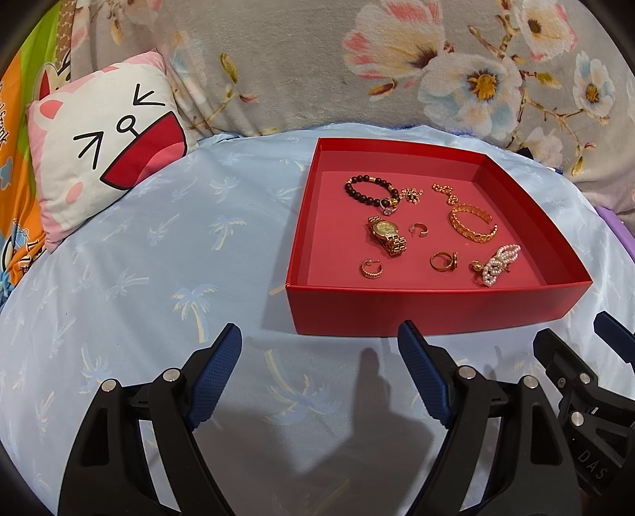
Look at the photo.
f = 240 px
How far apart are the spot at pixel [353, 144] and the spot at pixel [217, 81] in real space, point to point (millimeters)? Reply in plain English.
Close to 334 mm.
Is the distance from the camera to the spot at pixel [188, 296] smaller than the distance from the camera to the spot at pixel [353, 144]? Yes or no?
yes
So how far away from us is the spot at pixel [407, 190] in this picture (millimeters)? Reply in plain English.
Around 272 mm.
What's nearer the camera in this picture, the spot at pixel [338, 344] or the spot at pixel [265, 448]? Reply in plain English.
The spot at pixel [265, 448] is nearer the lens.
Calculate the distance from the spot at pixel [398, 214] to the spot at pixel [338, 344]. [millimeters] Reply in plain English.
About 157 mm, straight-line.
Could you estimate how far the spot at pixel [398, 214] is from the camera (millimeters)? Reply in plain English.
Roughly 242 mm from the viewpoint.
